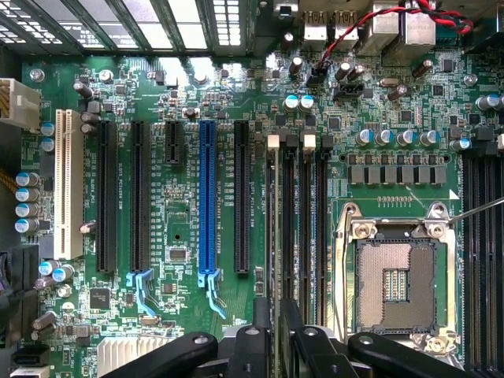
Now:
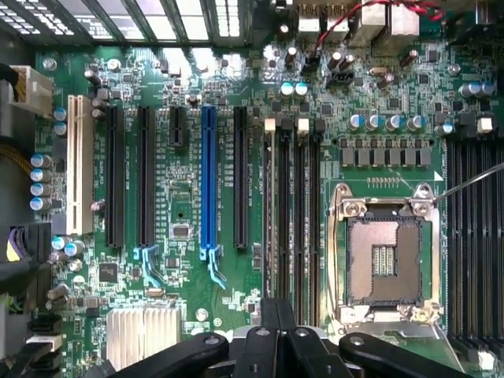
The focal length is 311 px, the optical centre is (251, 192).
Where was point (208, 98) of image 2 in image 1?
[206, 111]
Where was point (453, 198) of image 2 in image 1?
[471, 219]
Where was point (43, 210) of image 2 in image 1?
[30, 232]
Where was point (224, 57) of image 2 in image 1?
[224, 67]
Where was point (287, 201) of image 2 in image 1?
[292, 221]
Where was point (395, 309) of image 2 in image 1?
[408, 338]
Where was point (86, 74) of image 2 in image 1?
[75, 86]
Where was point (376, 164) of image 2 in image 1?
[387, 182]
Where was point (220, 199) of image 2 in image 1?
[220, 220]
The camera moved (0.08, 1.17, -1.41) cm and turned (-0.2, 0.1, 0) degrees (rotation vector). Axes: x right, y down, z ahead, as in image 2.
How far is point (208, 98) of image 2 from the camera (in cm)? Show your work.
Same point in image 1: (206, 111)
Lens distortion: small
With the camera's turn undone = (206, 111) rotated by (0.2, -0.1, 0) degrees = (205, 110)
Shift in y = 110 − 98 = 12 px
Pixels from centre = 110 − 192 = -82 px
Depth = (focal length × move down − pixels from centre × move ahead) ÷ shift = (311 × 1.17 − (-82) × (-1.41)) ÷ 12 = (363.87 − 115.62) ÷ 12 = 248.25 ÷ 12 = 20.7 cm
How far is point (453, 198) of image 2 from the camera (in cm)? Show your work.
Same point in image 1: (471, 219)
Lens distortion: small
With the camera's turn undone = (471, 219) rotated by (0.2, -0.1, 0) degrees = (470, 218)
Shift in y = 218 − 198 = 20 px
Pixels from centre = 218 − 192 = 26 px
Depth = (focal length × move down − pixels from centre × move ahead) ÷ shift = (311 × 1.17 − 26 × (-1.41)) ÷ 20 = (363.87 − (-36.66)) ÷ 20 = 400.53 ÷ 20 = 20.0 cm
